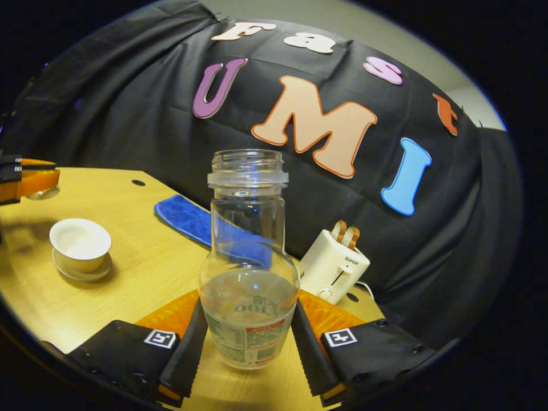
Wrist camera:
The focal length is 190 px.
Operator: which is nearer, the surface at x=350, y=238 or the surface at x=129, y=292
Robot: The surface at x=129, y=292.
Operator: What distance separates the surface at x=368, y=132 from the camera?
Robot: 526 mm.
Operator: Along the viewing direction, how far away is the surface at x=263, y=327?
Robot: 75 mm.
Operator: Camera-to-surface at x=126, y=256 range?
Robot: 222 mm.
Operator: At what distance from the camera does the surface at x=174, y=189 appear?
Robot: 656 mm.
Operator: I need the actual distance from the surface at x=129, y=292 to the surface at x=126, y=256, not the on-screen one.
Robot: 90 mm.
